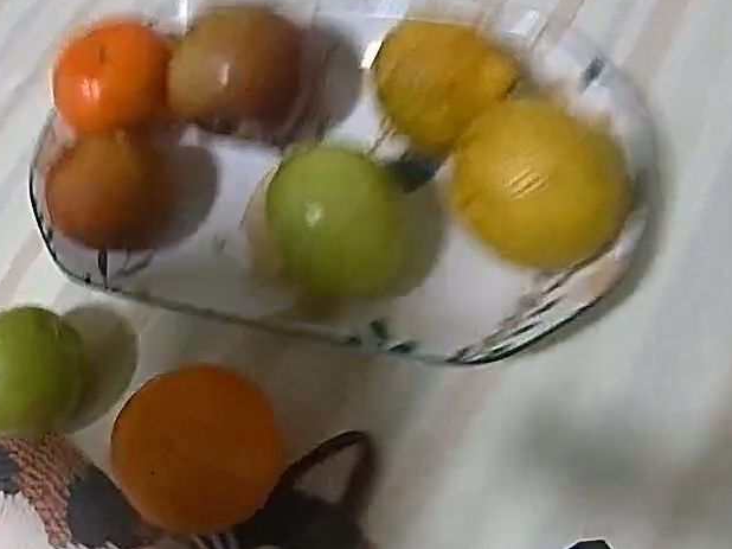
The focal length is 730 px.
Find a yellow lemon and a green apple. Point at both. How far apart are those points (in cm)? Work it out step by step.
Yellow lemon: pixel (540, 182), depth ≈ 22.0 cm
Green apple: pixel (20, 364), depth ≈ 28.8 cm
Difference in the image plane ≈ 19.8 cm
Depth difference = 28.8 - 22.0 = 6.8 cm
Total distance = √(difference in the image plane² + depth difference²) = √(19.8² + 6.8²) = 20.9 cm
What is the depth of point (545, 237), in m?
0.226
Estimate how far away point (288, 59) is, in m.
0.277
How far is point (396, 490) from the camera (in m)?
0.272
